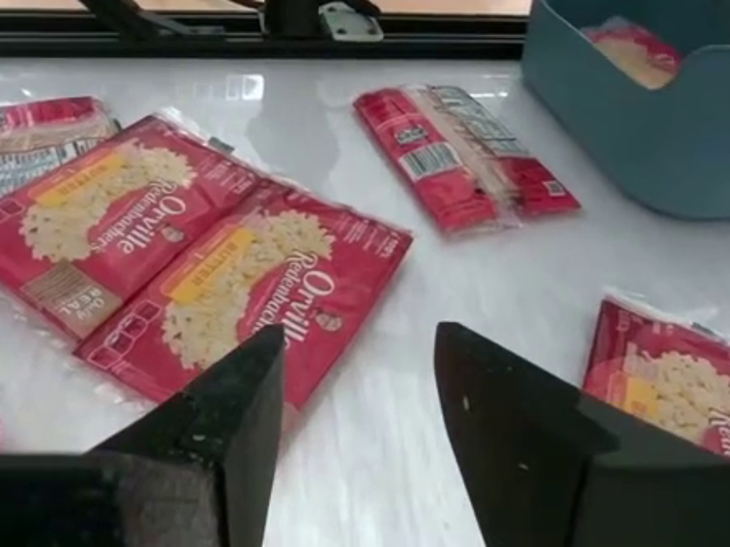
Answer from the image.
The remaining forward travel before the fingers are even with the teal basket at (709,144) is 22.0 centimetres.
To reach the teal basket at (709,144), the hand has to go right.
